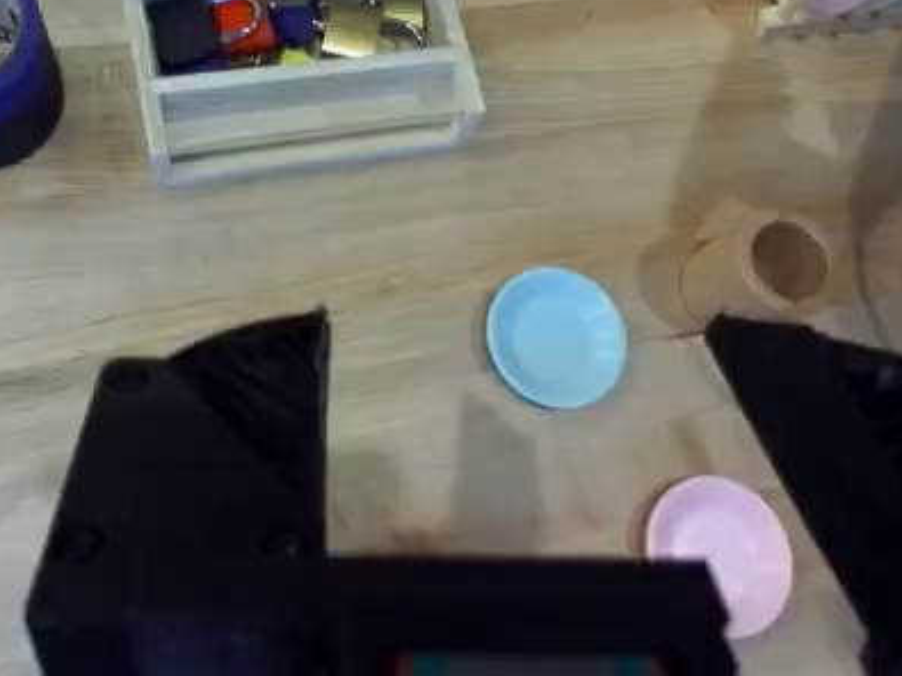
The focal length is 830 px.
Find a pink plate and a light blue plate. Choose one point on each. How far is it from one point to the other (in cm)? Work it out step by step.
Pink plate: pixel (713, 524), depth: about 43.8 cm
Light blue plate: pixel (556, 323), depth: about 46.5 cm
Offset across the image: about 12.9 cm
Depth offset = 46.5 - 43.8 = 2.7 cm
Distance = sqrt(offset across the image^2 + depth offset^2) = sqrt(12.9^2 + 2.7^2) = 13.2 cm
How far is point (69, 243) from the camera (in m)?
0.445
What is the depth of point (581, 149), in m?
0.506
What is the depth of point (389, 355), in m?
0.450
